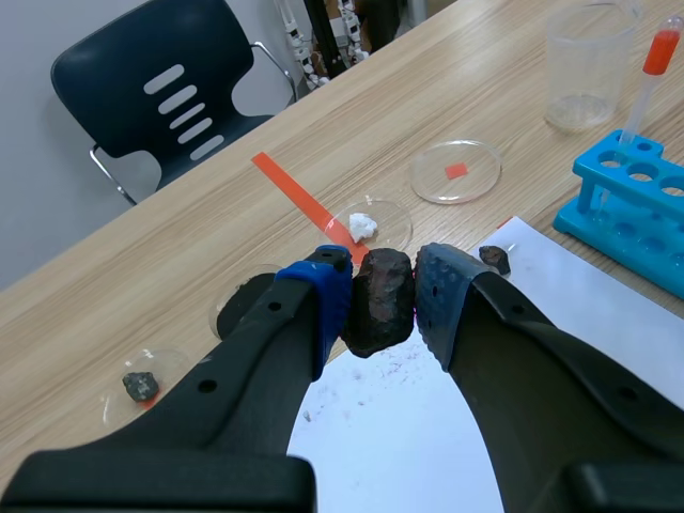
Camera distance of the spot at pixel 369,278?
(A) 14.5 cm
(B) 30.9 cm
(C) 6.8 cm
(D) 65.6 cm
(A)
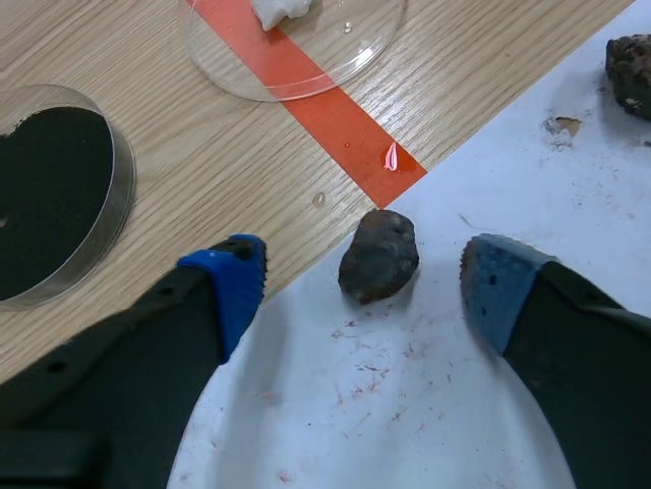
Camera distance of the spot at pixel 376,292?
(A) 15.8 cm
(B) 11.2 cm
(B)
